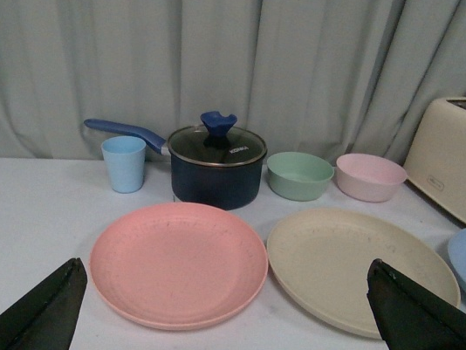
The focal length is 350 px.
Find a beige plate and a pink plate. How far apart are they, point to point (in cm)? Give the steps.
Beige plate: pixel (357, 267), depth ≈ 46.2 cm
Pink plate: pixel (178, 262), depth ≈ 46.7 cm
Difference across the image ≈ 23.9 cm
Depth difference = 46.7 - 46.2 = 0.5 cm
Distance = √(difference across the image² + depth difference²) = √(23.9² + 0.5²) = 23.9 cm
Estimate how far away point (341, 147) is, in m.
0.691
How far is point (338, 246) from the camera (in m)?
0.499
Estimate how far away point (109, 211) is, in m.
0.576
